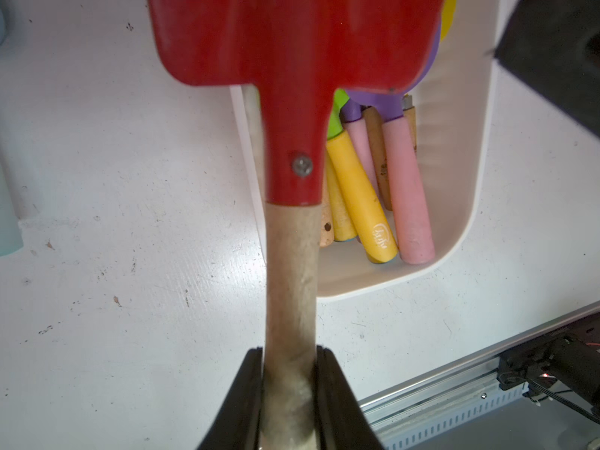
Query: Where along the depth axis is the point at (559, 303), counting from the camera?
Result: About 15.3 in
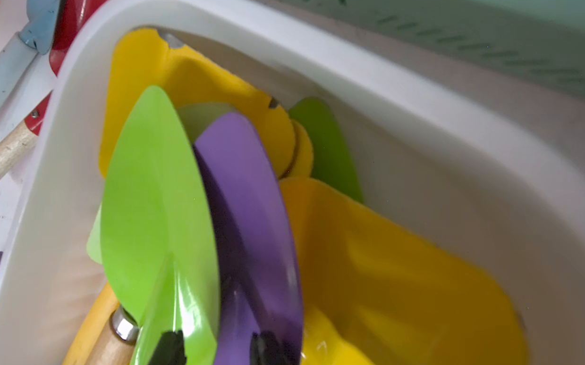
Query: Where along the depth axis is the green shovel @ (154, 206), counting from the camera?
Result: About 4.2 in
